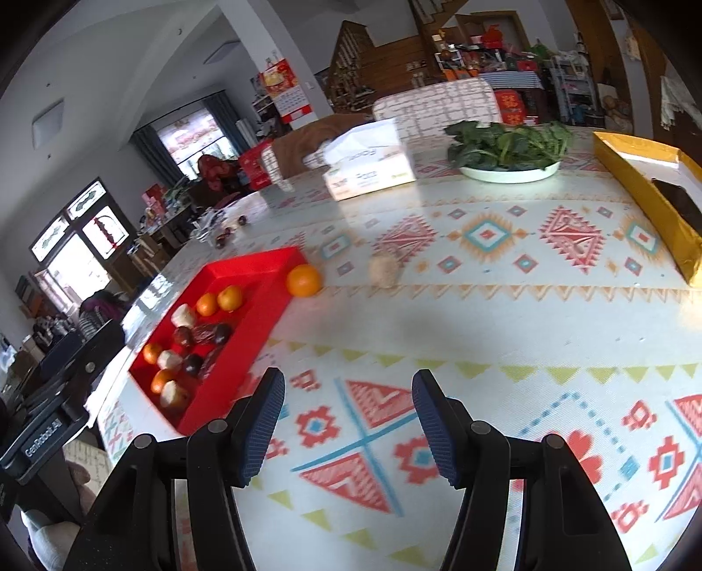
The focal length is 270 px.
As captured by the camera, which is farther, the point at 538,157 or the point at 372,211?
the point at 372,211

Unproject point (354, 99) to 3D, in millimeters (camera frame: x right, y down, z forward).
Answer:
(101, -2811, 2947)

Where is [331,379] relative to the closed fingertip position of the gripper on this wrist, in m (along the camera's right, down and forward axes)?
(-0.013, 0.022, 0.072)

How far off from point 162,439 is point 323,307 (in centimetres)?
24.4

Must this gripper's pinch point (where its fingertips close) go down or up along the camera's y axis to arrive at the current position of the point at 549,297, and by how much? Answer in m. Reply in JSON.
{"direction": "up", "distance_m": 0.041}

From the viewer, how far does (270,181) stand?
2641mm

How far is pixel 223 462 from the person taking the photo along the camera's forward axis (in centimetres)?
6.2

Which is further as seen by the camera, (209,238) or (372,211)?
(209,238)

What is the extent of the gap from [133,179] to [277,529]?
6.079 metres

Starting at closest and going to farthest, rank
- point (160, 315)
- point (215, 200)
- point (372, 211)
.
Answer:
point (372, 211), point (160, 315), point (215, 200)

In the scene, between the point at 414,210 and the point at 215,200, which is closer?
the point at 414,210

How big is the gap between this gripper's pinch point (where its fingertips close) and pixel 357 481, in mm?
72

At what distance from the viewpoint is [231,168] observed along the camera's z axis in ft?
10.609

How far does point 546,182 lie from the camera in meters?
0.252

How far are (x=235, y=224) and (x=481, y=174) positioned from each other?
569 mm

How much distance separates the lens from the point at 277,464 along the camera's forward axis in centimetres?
16.5

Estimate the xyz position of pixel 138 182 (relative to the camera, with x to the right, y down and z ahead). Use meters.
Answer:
(-4.172, -2.413, 3.777)

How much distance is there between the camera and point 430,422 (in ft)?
0.287

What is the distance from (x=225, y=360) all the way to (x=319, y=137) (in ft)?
2.975

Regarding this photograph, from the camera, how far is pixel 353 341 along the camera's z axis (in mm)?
219

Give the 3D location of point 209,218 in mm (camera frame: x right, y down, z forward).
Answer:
(-509, -312, 871)

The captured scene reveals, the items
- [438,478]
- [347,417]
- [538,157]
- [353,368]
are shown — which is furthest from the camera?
[538,157]

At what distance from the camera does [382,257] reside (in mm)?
230

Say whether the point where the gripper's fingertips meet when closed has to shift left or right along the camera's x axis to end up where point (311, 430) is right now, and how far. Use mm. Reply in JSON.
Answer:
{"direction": "left", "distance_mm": 26}

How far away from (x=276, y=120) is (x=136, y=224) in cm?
362.0

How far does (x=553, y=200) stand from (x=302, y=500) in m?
0.375

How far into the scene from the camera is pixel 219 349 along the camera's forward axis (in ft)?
0.785
